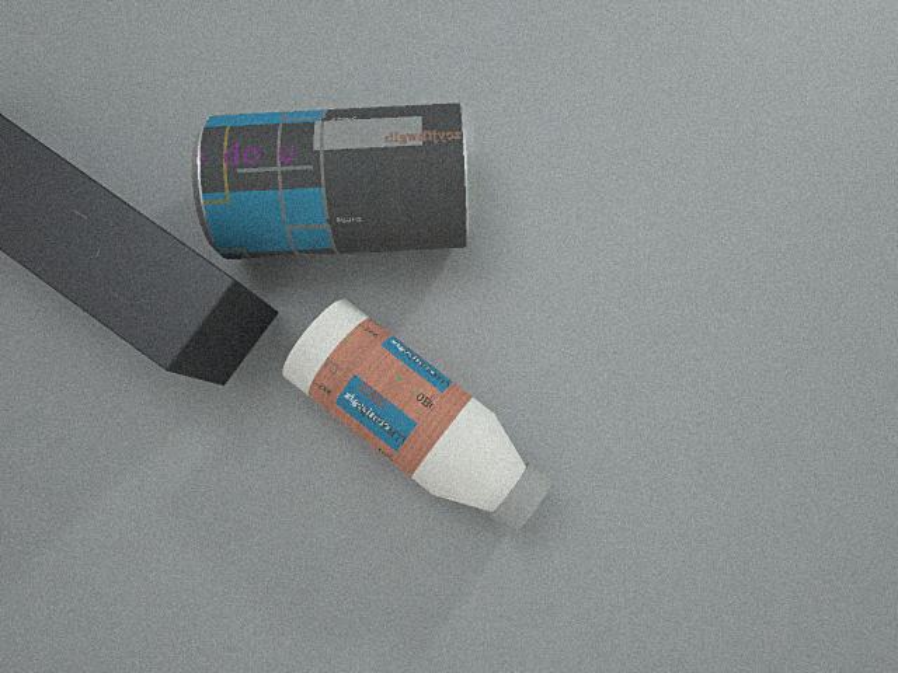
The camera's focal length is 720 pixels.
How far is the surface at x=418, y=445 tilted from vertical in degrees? 67°
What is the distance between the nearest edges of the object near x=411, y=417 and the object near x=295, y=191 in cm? 2.2 centimetres
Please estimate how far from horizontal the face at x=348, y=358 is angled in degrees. 5°
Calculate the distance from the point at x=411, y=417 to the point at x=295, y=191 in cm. 10.8 centimetres
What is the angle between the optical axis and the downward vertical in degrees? 9°
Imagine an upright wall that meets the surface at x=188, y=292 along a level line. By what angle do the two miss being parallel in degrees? 90°
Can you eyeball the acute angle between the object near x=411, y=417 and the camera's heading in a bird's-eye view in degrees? 49°
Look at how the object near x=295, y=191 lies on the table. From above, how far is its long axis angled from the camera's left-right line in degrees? 3°
